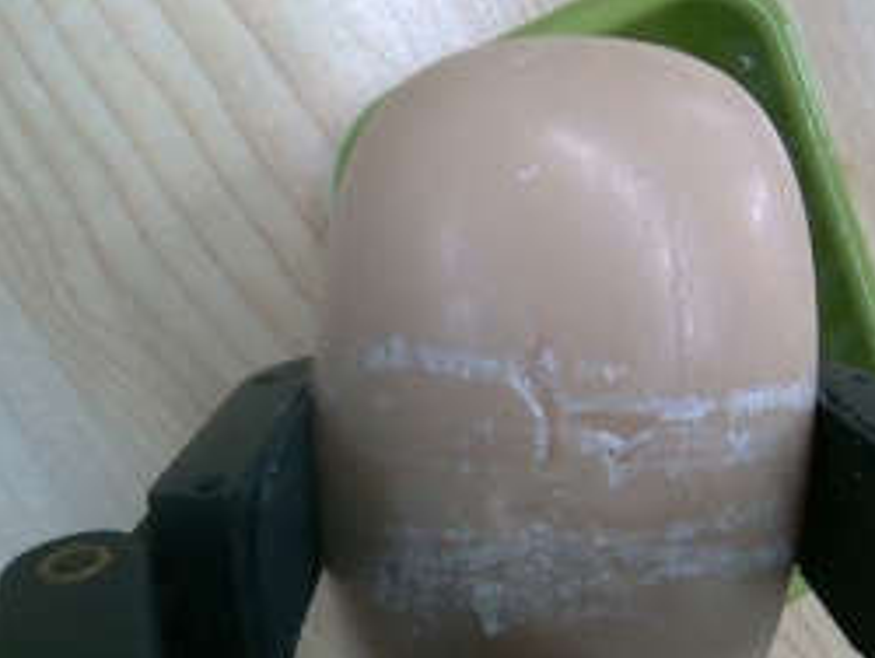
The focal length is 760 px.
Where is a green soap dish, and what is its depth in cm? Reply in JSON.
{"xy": [698, 12], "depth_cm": 14.0}
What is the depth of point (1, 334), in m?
0.152
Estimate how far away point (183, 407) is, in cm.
16.2
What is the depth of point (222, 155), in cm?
15.6
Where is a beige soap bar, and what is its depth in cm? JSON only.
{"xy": [565, 379], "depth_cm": 7.2}
